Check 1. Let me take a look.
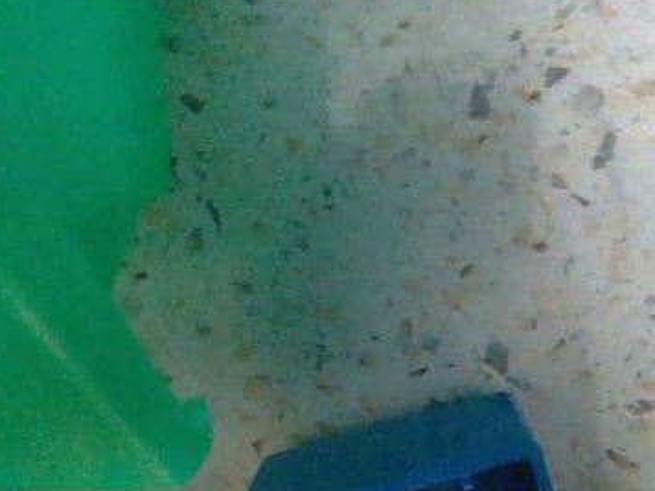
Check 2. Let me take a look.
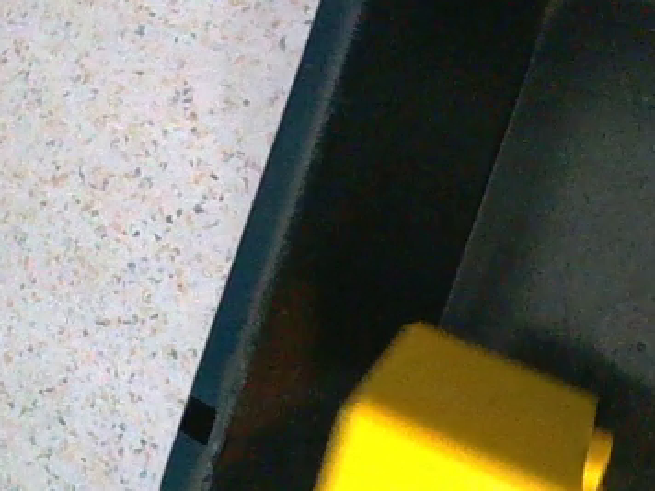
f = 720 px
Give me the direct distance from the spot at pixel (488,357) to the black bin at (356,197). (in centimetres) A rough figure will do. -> Roughly 4 cm.
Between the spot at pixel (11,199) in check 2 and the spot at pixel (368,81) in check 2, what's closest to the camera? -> The spot at pixel (368,81) in check 2.
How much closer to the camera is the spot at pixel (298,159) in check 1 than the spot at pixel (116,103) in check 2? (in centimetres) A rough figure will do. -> 17 cm.
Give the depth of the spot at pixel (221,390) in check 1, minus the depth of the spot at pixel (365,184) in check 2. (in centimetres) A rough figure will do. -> -4 cm.
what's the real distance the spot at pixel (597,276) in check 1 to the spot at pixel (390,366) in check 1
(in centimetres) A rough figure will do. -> Roughly 3 cm.
